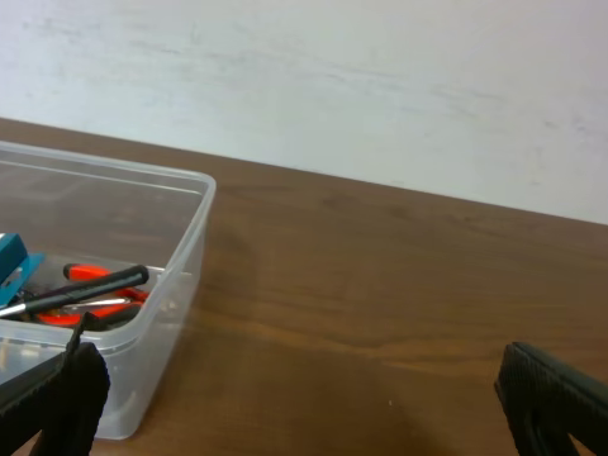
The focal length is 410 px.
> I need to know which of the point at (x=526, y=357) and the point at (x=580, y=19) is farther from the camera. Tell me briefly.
Looks like the point at (x=580, y=19).
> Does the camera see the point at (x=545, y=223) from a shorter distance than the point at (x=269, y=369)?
No.
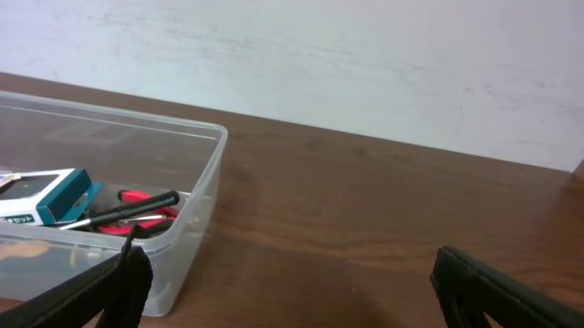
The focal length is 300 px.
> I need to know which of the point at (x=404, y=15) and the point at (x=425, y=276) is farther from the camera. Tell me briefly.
Looks like the point at (x=404, y=15).
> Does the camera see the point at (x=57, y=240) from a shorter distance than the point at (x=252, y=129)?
Yes.
